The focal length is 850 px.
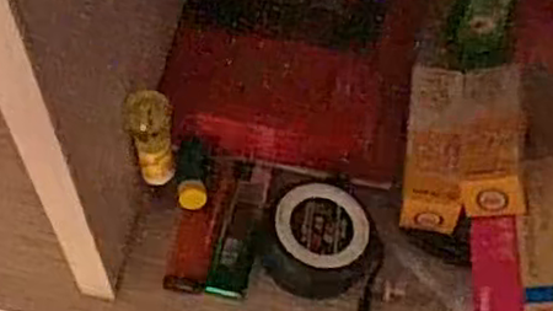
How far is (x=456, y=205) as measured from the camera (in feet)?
1.53

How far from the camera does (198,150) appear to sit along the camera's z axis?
1.629 ft

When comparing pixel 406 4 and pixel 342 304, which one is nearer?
pixel 342 304

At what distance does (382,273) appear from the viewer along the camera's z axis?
46.8cm

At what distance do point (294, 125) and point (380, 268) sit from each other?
0.10 m

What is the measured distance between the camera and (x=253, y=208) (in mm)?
482

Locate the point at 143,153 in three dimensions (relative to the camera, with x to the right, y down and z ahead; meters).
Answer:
(-0.070, -0.001, 0.444)

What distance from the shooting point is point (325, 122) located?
52.2cm

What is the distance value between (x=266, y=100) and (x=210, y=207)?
81mm

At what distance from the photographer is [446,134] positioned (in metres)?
0.49

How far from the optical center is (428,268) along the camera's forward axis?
0.47 m

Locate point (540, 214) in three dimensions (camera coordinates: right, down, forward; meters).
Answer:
(0.137, 0.030, 0.457)

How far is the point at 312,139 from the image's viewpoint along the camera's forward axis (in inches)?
20.38

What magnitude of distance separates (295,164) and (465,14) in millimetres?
140

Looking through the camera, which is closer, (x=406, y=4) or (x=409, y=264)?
(x=409, y=264)

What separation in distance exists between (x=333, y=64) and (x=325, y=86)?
0.01 m

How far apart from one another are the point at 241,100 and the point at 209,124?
26 millimetres

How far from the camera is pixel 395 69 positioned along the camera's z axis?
0.53 m

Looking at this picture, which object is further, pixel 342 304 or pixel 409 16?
pixel 409 16

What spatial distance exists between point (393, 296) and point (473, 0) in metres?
0.19

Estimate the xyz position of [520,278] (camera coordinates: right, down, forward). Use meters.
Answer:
(0.119, 0.060, 0.431)
